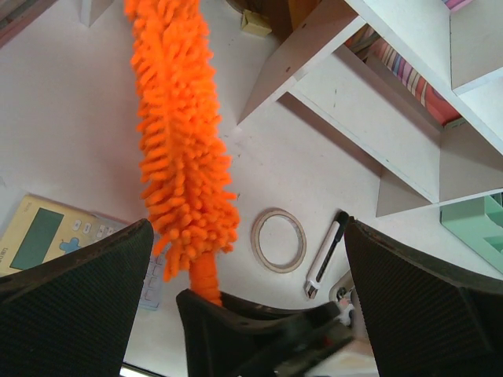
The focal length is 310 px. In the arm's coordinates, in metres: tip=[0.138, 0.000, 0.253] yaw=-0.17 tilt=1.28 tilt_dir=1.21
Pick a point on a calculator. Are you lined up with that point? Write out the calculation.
Calculator: pixel (45, 229)
Spot straight below the gripper: (169, 255)
Gap right in the picture ≈ -0.094 m
Gap up in the picture ≈ 0.031 m
Picture right, in the arm's axes = (cos(yaw), sin(yaw)) = (cos(-0.17), sin(-0.17)) = (0.986, -0.169)
Picture up, in the arm's axes = (-sin(yaw), cos(yaw)) = (0.169, 0.986)
Move = gap right × picture right + gap up × picture up = -0.094 × (0.986, -0.169) + 0.031 × (0.169, 0.986) = (-0.087, 0.046) m
New position = tip + move = (0.138, 0.000) + (-0.087, 0.046) = (0.051, 0.046) m
Distance to move = √((-0.087)² + 0.046²) = 0.098 m
Lined up (within 0.02 m)? 0.098 ≥ 0.02, so no
